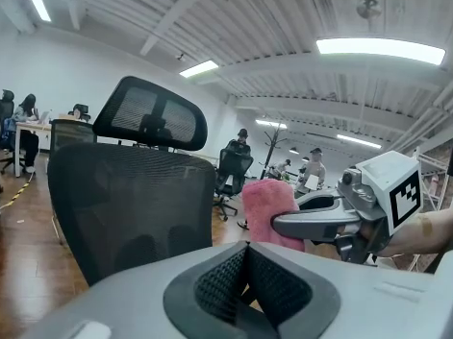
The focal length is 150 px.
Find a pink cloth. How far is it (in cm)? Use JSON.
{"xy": [265, 199], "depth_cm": 18.2}
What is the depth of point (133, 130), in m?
0.304
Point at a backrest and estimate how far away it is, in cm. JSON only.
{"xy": [236, 164], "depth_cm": 202.2}
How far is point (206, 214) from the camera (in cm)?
50.3
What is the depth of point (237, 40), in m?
1.924
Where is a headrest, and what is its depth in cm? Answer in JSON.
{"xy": [141, 111], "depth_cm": 30.5}
